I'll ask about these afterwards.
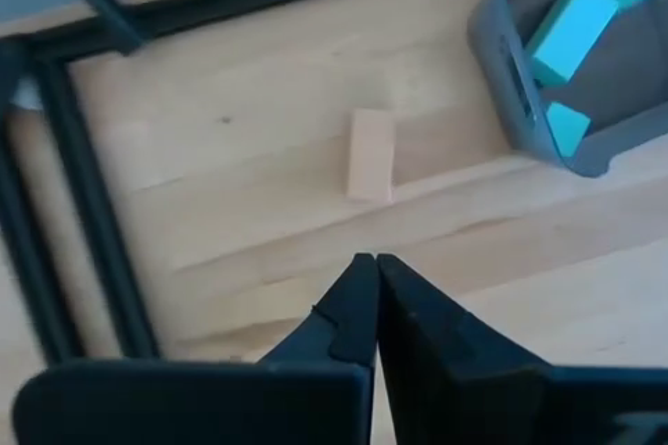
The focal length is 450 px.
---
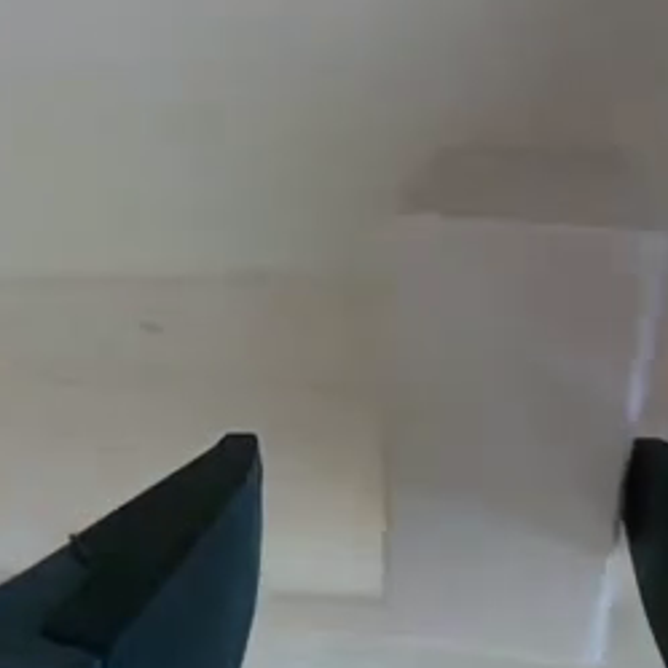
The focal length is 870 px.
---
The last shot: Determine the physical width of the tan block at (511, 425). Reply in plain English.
The true width of the tan block at (511, 425) is 0.029 metres.

